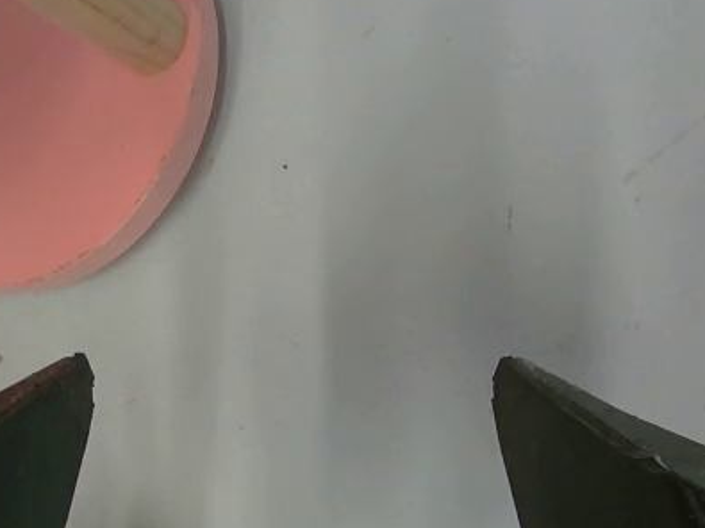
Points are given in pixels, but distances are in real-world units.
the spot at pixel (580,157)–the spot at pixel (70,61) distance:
19.8cm
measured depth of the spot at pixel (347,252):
26.0cm
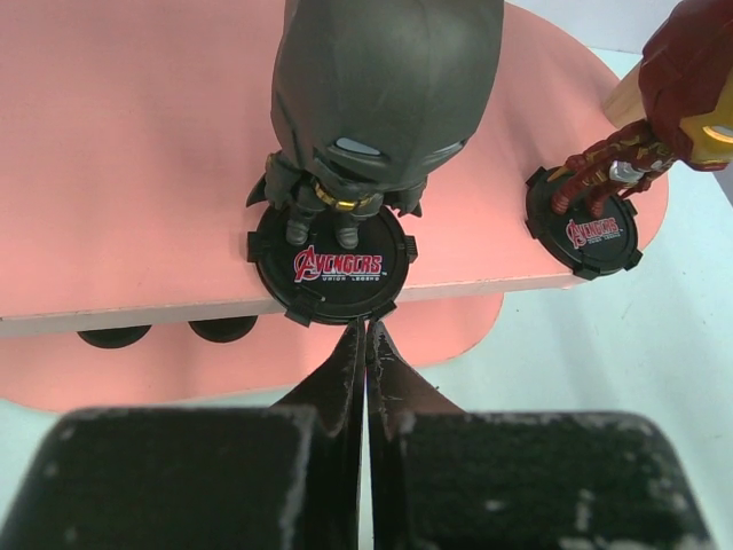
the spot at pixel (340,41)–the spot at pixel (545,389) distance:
37.0cm
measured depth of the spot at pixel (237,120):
17.1cm
